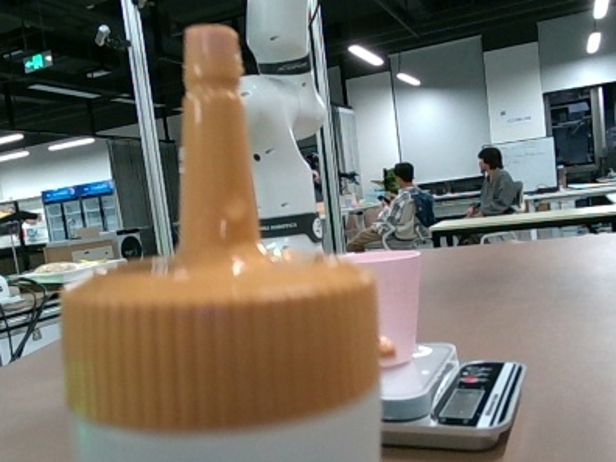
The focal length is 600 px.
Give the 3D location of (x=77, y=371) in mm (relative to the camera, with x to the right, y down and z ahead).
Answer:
(-34, 20, 86)

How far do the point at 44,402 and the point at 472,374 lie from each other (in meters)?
0.418

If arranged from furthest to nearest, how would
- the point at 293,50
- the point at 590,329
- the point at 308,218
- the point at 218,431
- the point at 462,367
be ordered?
the point at 308,218
the point at 293,50
the point at 590,329
the point at 462,367
the point at 218,431

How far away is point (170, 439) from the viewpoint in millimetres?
79

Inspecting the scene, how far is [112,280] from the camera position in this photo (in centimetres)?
8.8

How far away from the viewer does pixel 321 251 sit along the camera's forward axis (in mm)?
1061

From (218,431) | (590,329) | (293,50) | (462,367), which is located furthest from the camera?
(293,50)

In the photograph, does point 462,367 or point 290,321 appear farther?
point 462,367

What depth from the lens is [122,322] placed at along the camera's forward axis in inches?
3.22

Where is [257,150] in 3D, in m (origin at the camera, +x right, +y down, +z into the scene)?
(-0.088, -0.140, 1.064)

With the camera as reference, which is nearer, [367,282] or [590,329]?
[367,282]

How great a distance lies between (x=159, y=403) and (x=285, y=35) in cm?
92.1

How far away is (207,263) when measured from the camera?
0.300 ft

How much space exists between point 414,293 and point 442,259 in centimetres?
94.4

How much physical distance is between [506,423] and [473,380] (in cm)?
8.5

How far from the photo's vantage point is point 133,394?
80mm

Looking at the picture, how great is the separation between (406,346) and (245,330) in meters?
0.392

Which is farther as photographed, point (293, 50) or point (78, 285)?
point (293, 50)

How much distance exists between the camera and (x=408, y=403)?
386 mm

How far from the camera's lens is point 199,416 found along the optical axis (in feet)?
0.258

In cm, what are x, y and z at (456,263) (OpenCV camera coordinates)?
(31.5, 7.1, 127.6)

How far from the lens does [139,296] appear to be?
8.3 cm

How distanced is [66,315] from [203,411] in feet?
0.090
